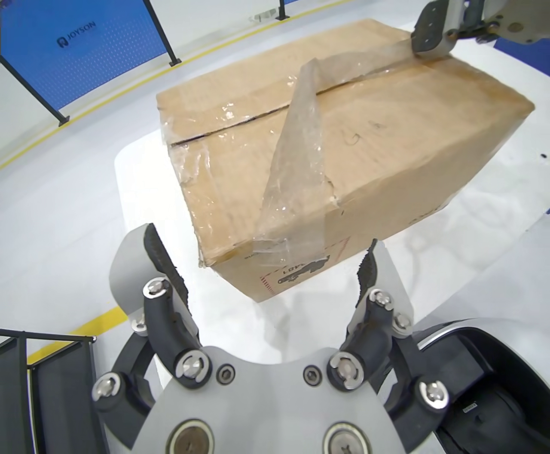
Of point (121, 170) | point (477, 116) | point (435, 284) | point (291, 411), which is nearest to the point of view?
point (291, 411)

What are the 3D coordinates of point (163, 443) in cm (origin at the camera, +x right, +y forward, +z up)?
(-2.5, 4.5, -5.1)

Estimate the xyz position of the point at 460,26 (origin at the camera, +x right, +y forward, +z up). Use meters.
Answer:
(0.177, 0.160, 0.190)

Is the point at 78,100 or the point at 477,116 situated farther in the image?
the point at 78,100

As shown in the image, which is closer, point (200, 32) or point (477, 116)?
point (477, 116)

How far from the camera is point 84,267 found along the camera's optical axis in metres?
1.20

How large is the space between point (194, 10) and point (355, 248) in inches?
122.67

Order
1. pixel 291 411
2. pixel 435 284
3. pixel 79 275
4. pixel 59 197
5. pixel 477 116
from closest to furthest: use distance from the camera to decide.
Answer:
pixel 291 411 < pixel 477 116 < pixel 435 284 < pixel 79 275 < pixel 59 197

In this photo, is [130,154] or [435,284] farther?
[130,154]

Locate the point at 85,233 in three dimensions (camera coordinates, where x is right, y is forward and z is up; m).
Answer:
(-1.217, 1.321, 0.000)

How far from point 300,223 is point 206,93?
7.52 inches

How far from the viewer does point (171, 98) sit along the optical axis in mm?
226

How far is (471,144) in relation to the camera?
0.15 meters

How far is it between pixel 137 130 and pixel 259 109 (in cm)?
209.9

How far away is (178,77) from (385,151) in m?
2.69

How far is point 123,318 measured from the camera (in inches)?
40.07

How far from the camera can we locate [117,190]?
1.45 meters

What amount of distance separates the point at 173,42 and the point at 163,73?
0.37 metres

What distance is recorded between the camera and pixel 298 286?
266mm

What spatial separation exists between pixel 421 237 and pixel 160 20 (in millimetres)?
3079

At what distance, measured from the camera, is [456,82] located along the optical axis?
0.17m

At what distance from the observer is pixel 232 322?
0.26 m

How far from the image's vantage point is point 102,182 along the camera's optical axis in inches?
60.13
